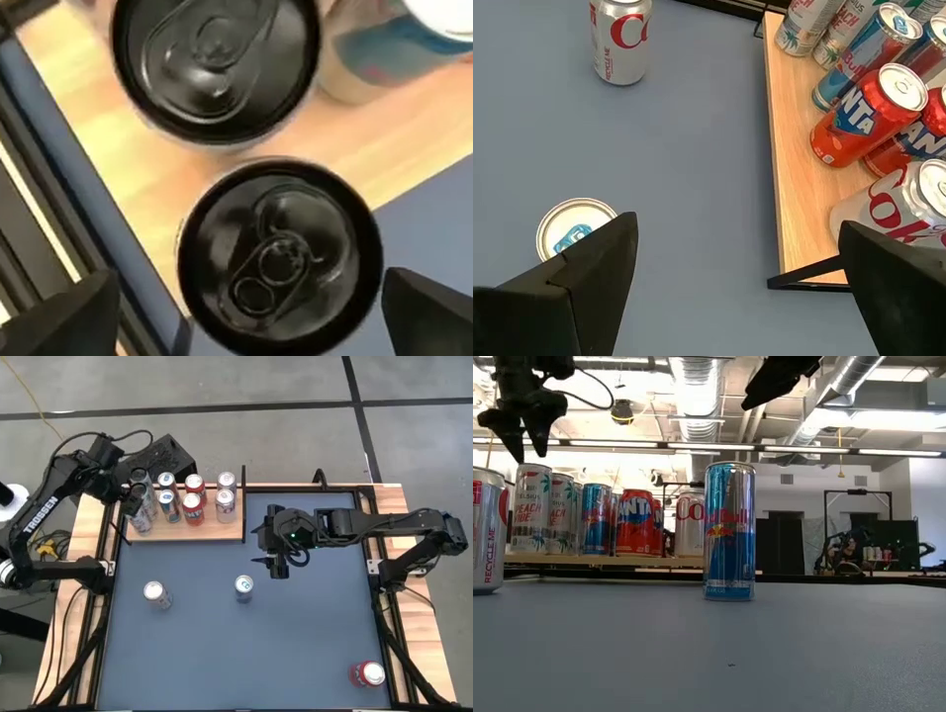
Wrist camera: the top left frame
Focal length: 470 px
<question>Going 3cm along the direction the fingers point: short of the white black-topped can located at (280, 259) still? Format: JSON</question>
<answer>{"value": false}</answer>
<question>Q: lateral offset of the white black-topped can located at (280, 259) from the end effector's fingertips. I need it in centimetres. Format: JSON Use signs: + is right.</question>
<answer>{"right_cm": 0.9}</answer>
